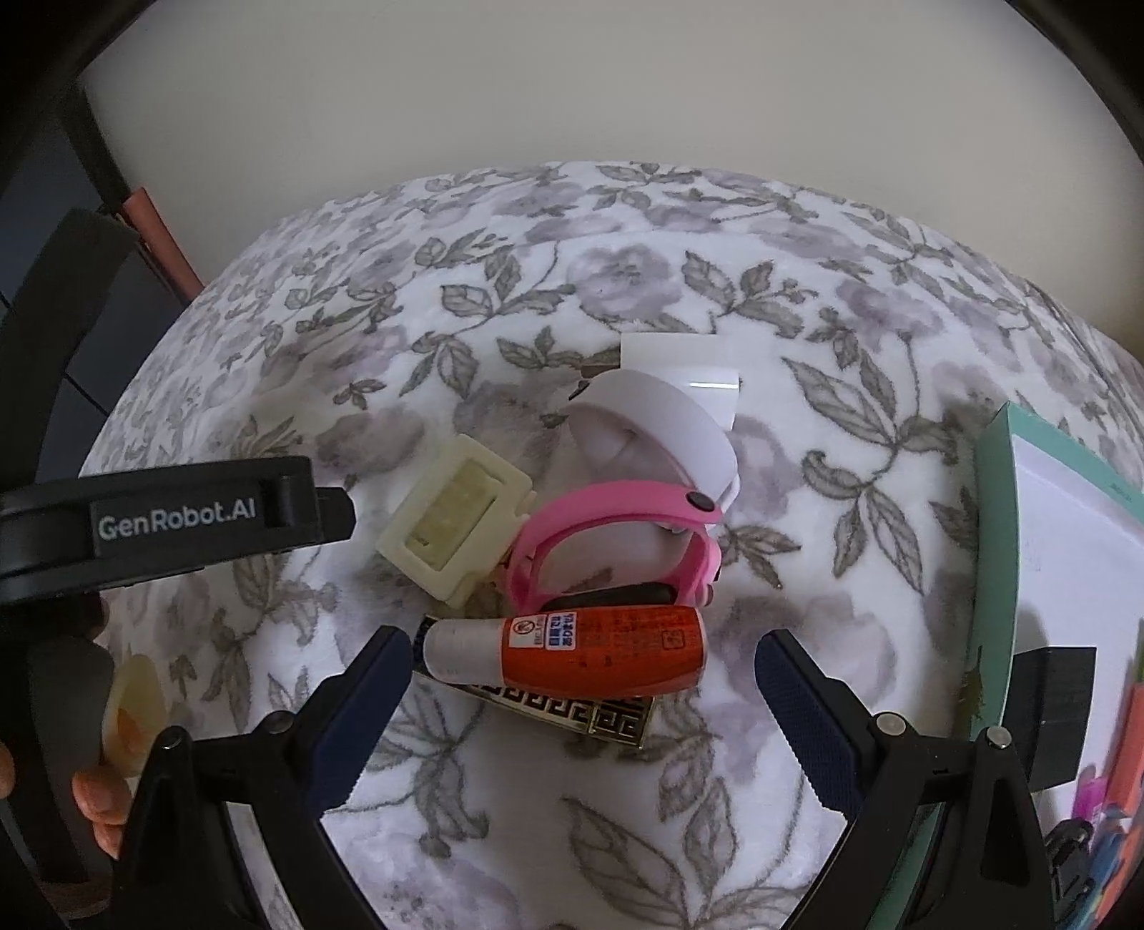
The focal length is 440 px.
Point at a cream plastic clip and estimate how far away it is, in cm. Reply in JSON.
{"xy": [466, 511], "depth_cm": 14.1}
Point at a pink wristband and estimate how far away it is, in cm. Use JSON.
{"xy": [613, 501], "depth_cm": 11.2}
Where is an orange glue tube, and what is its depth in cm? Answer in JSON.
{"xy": [593, 654], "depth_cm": 10.4}
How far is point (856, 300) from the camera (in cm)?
18.9
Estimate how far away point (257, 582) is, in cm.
17.2
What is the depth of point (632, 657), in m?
0.103
